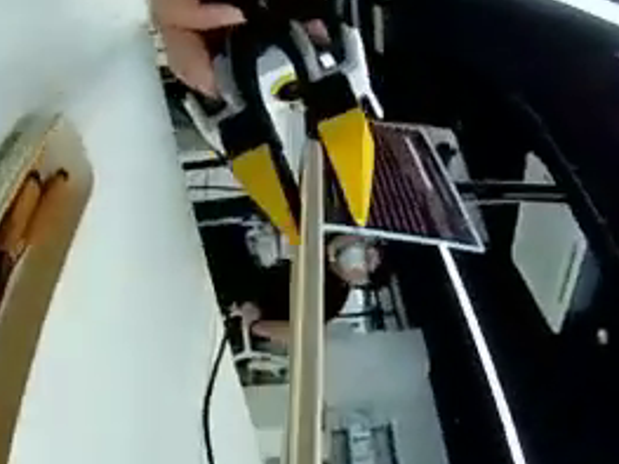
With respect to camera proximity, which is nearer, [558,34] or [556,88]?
[556,88]

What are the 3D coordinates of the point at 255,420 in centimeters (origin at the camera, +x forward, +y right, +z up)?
(314.9, -36.8, -125.8)

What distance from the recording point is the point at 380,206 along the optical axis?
64.5 centimetres

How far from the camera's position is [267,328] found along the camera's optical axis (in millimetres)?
2225

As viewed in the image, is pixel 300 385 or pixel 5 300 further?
pixel 5 300

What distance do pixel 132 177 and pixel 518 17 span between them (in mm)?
4237

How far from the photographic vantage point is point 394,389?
557.1cm

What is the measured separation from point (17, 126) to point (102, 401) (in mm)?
175

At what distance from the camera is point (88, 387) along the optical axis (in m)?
0.264

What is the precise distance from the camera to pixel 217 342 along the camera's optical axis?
67.9cm

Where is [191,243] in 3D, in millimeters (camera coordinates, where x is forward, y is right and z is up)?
(583, -140, -11)

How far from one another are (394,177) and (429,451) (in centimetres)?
518.5

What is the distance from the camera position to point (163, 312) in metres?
0.444

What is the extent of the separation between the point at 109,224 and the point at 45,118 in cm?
12.2

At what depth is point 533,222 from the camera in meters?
3.294

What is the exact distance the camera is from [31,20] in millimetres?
230

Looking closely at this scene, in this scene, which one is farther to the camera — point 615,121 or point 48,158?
point 615,121
